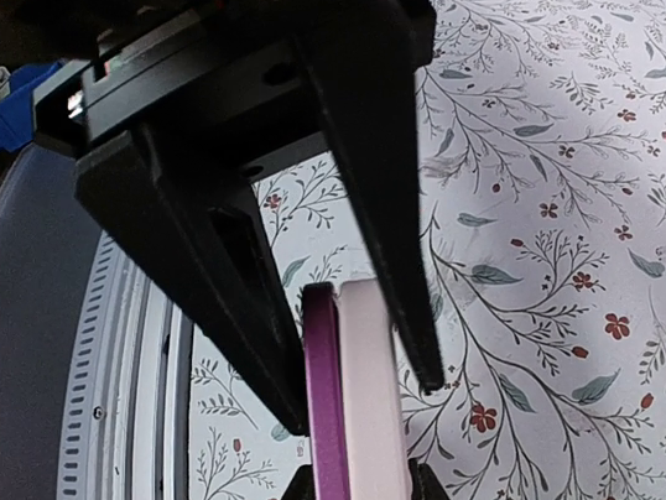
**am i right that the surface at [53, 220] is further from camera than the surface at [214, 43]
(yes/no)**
Yes

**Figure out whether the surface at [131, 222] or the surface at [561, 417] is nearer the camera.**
The surface at [131, 222]

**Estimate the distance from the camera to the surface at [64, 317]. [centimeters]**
~35.8 cm

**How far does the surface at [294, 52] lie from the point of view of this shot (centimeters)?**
~7.4 cm

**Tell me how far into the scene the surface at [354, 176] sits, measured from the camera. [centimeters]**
~7.6 cm

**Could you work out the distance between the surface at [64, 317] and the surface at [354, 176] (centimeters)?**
~39.9 cm

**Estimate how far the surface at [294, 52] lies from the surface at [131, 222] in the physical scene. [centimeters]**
~4.6 cm

